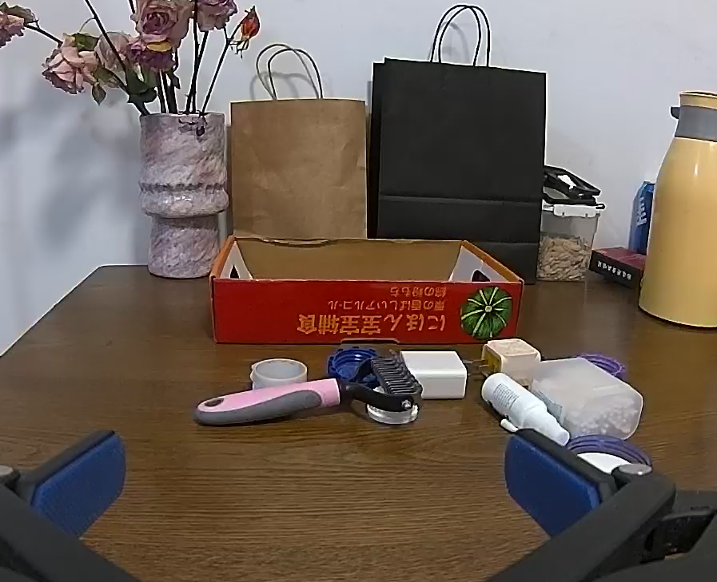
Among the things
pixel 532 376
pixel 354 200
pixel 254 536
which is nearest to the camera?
pixel 254 536

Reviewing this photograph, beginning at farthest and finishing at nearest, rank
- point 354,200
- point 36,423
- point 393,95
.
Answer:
point 354,200 > point 393,95 > point 36,423

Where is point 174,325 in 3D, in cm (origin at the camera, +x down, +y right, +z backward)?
(3.9, -20.5, -64.7)

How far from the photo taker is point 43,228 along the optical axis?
0.90 m

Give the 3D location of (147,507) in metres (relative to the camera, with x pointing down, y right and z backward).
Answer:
(0.134, -0.128, -0.334)

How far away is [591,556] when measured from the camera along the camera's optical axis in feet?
0.23

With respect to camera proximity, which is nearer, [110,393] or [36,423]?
[36,423]

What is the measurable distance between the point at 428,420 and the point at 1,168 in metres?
0.82

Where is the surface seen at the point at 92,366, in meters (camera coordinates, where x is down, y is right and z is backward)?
(0.073, -0.254, -0.529)

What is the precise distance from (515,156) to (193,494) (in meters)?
0.68

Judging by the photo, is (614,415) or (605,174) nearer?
(614,415)

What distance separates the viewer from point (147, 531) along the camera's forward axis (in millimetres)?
313

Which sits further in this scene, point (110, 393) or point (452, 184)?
point (452, 184)

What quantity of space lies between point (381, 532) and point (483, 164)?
2.073 ft

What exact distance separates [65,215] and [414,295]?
24.70 inches

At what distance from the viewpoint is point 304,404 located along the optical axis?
44.8cm

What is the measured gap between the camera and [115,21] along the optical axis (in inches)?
32.15

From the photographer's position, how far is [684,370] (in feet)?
1.90

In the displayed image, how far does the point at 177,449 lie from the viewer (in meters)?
0.40

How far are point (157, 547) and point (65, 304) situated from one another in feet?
1.60

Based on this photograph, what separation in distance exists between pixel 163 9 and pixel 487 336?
0.54 m

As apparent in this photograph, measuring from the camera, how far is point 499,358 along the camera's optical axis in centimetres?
52.4

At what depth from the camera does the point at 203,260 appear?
2.781 feet
